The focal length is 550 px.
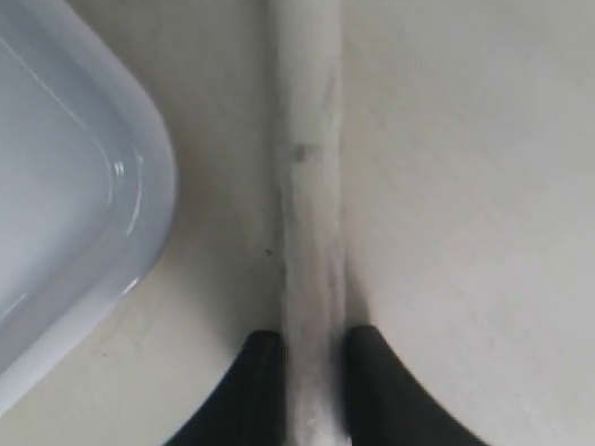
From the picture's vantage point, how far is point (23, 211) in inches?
4.78

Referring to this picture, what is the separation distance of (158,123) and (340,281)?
0.05 meters

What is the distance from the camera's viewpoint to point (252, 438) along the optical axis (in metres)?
0.08

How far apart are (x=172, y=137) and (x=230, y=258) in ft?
0.09

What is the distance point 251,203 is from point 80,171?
35 mm

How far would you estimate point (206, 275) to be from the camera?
0.399ft

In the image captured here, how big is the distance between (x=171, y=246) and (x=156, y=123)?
0.03 m

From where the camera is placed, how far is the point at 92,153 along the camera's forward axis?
0.11 m

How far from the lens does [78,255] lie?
11.9cm

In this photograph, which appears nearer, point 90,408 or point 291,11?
point 291,11

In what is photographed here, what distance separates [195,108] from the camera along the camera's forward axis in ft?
0.38

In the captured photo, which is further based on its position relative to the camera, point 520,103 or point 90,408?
point 90,408

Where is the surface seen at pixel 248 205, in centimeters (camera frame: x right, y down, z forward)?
(-1.1, -0.4, 11.8)

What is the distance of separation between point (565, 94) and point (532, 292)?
4.0cm

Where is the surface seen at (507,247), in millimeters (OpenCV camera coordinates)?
(43, 5, 113)

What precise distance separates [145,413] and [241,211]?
5.2 cm

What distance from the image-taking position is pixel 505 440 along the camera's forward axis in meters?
0.12

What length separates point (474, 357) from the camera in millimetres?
117

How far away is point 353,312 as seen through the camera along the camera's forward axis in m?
0.12

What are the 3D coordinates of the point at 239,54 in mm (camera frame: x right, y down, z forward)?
(-12, -35, 114)
